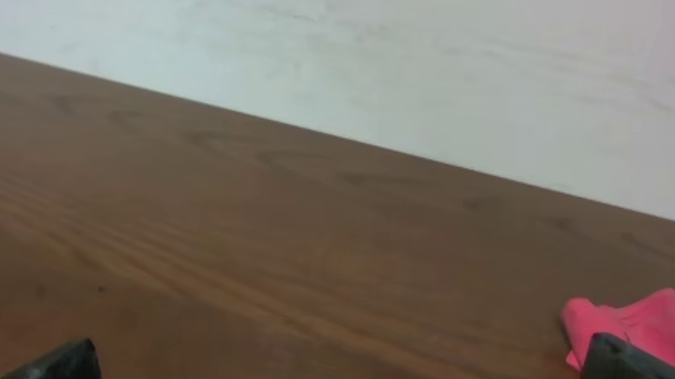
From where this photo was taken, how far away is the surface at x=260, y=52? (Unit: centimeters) Close to 62.5 cm.
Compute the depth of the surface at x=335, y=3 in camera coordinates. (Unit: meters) 0.571 m from the camera.
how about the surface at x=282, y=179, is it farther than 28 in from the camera No.
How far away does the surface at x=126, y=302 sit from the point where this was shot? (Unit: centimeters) Around 33.4 cm.
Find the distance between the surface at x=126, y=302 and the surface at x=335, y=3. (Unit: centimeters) The distance is about 40.2 cm.
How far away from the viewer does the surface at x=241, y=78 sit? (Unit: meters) Somewhere near 0.648 m.
